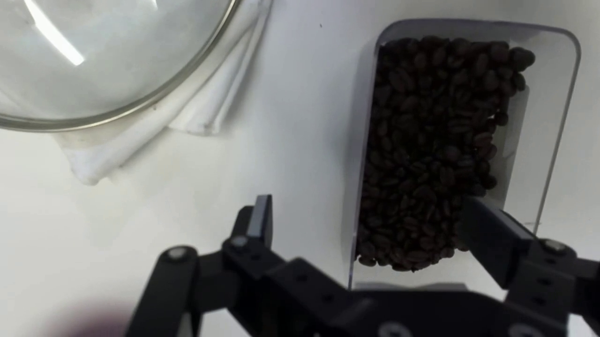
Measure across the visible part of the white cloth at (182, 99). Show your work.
Actual size ~ 12.9 cm
Endpoints: (75, 176), (255, 48)
Size in pixels = sqrt((255 - 75)**2 + (176 - 48)**2) = 221 px
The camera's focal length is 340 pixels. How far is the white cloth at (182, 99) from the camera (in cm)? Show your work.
Depth = focal length * actual size / size in pixels = 340 * 12.9 / 221 = 19.8 cm
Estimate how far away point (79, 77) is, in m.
0.188
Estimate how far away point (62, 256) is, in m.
0.242
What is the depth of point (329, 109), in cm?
21.8
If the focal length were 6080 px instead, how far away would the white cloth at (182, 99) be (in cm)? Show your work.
Depth = focal length * actual size / size in pixels = 6080 * 12.9 / 221 = 354.9 cm
